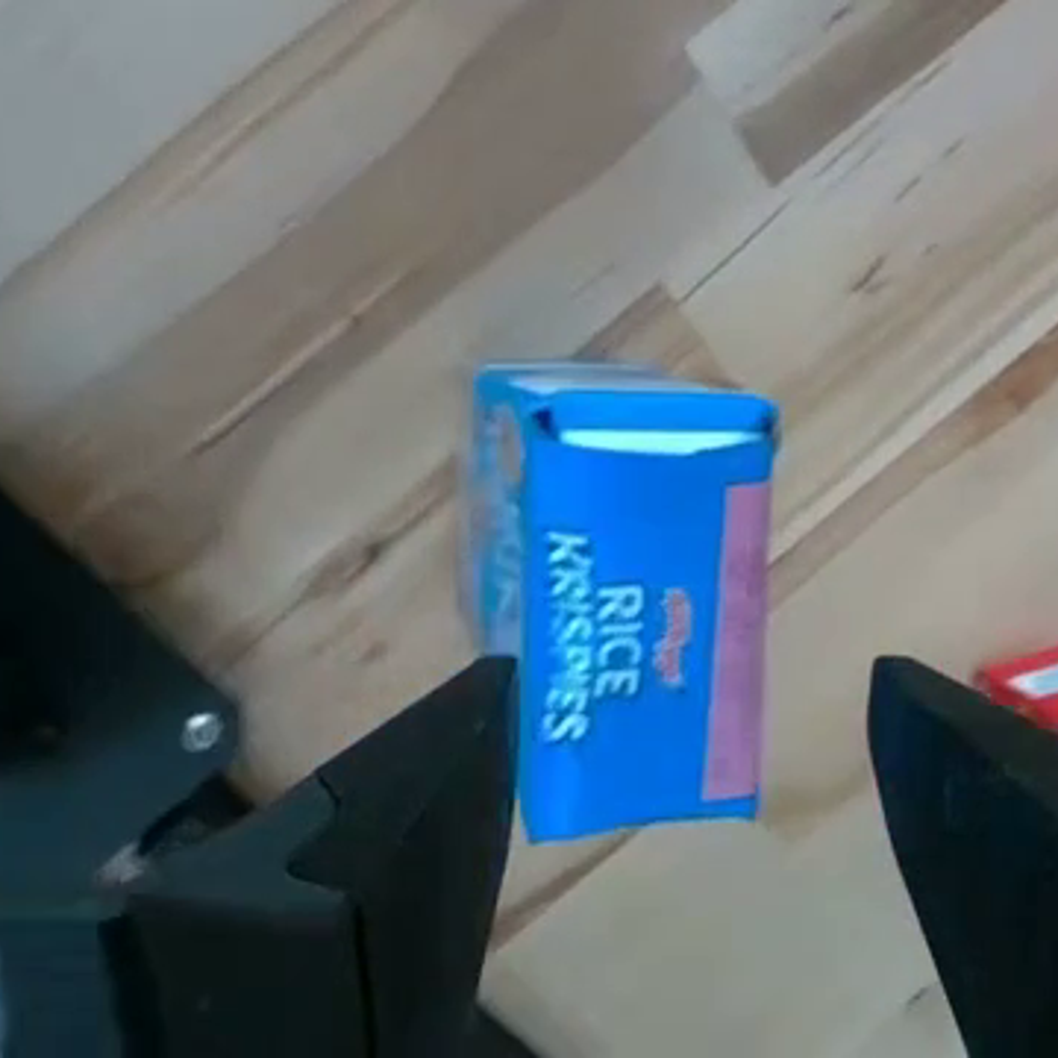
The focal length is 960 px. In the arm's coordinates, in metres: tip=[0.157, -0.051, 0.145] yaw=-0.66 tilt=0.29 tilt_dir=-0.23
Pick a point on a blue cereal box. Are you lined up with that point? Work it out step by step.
Blue cereal box: at (618, 533)
Where the gripper would land: (626, 613)
Offset right in the image ≈ -0.001 m
Offset up in the image ≈ 0.012 m
Image right, in the arm's axes = (cos(yaw), sin(yaw)) = (cos(-0.66), sin(-0.66)) = (0.790, -0.613)
Image up, in the arm's axes = (-sin(yaw), cos(yaw)) = (0.613, 0.790)
Move = offset right · image right + offset up · image up = -0.001 · (0.790, -0.613) + 0.012 · (0.613, 0.790) = (0.007, 0.010) m
Target = tip + move = (0.157, -0.051) + (0.007, 0.010) = (0.164, -0.041) m
Distance to move = √(0.007² + 0.010²) = 0.012 m
Lined up (within 0.02 m)? 0.012 < 0.02, so yes
